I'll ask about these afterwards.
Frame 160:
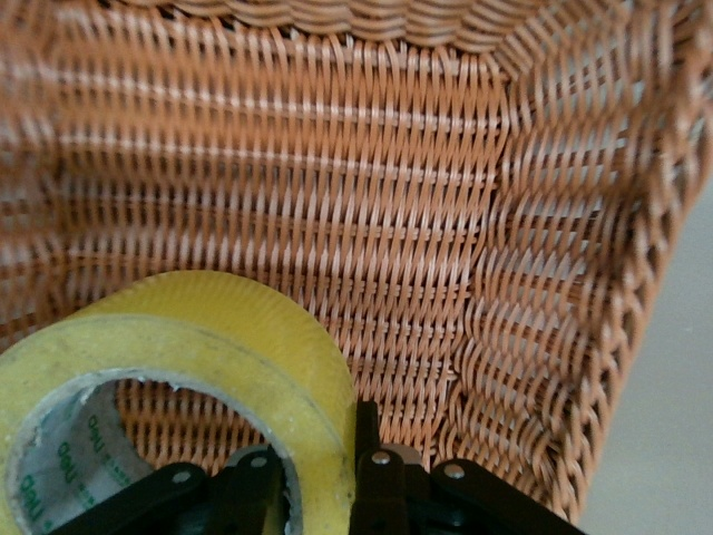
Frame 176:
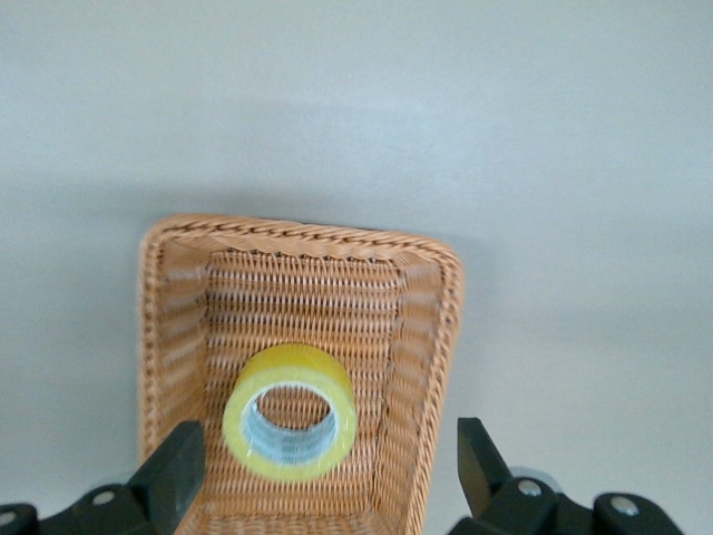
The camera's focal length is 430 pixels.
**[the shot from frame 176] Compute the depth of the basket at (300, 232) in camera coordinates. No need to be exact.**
about 32 centimeters

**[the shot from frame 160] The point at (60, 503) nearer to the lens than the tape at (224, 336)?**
no

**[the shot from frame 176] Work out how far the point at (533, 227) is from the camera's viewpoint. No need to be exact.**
about 39 centimeters

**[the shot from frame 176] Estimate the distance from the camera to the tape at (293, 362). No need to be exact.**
about 36 centimeters

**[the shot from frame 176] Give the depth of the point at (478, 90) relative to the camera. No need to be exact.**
about 36 centimeters

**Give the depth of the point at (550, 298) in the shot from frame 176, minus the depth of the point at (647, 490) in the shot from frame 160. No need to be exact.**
17 centimeters

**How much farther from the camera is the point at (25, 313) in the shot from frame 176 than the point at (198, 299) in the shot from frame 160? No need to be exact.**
25 centimeters

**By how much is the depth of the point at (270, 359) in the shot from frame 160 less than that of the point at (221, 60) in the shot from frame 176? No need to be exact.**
23 centimeters

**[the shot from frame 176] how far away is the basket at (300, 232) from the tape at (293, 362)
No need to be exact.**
about 12 centimeters

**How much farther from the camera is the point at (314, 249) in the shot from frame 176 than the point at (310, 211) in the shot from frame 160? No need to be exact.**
18 centimeters

